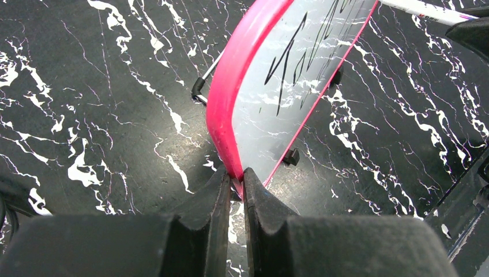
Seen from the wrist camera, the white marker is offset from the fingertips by 175 mm to the right.
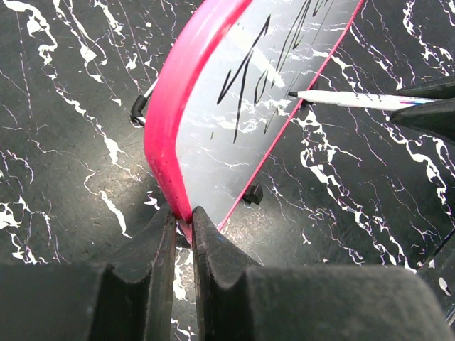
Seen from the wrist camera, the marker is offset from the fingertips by 111 mm to the right.
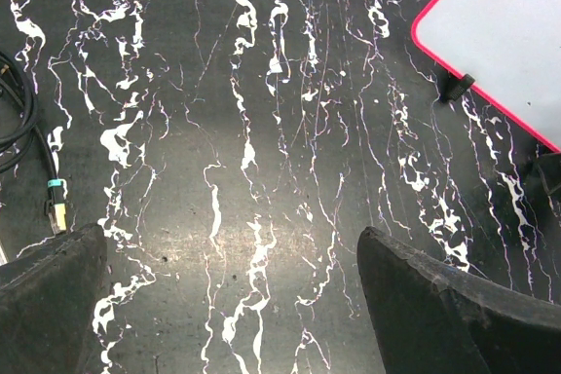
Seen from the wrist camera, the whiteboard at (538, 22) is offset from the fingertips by 304 mm to the right.
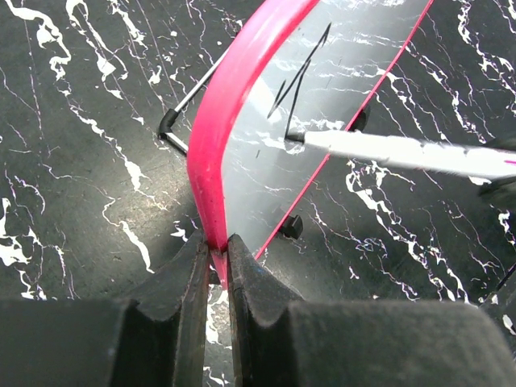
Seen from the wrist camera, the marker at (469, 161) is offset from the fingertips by 85 mm to the right.
